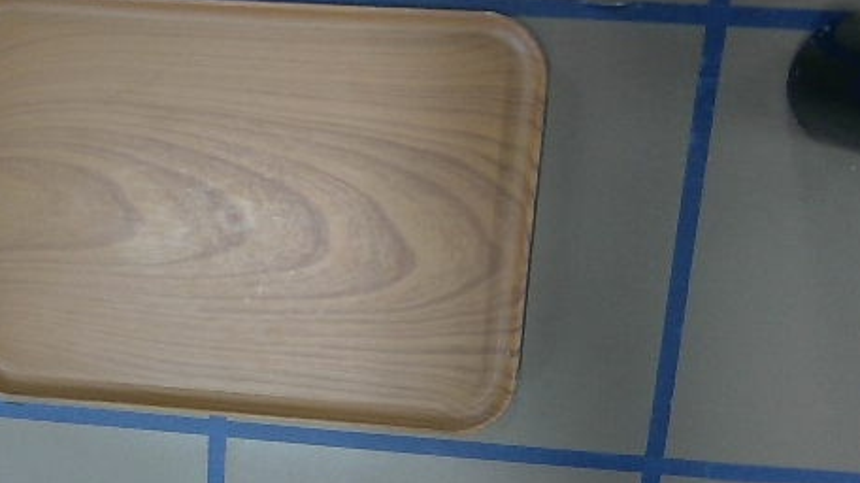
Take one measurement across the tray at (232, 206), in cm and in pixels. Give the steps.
Real size ≈ 22.2 cm
Opposite edges: (230, 410), (248, 3)
Apparent size = √((248 - 230)² + (410 - 3)²) = 407 px
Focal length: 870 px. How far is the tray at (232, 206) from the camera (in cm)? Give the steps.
Distance = focal length · real size / apparent size = 870 · 22.2 / 407 = 47.5 cm
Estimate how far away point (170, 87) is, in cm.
45.4
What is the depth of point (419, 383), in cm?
47.7
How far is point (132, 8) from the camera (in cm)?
44.6
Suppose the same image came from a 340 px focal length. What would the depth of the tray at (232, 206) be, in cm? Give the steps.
Distance = focal length · real size / apparent size = 340 · 22.2 / 407 = 18.5 cm
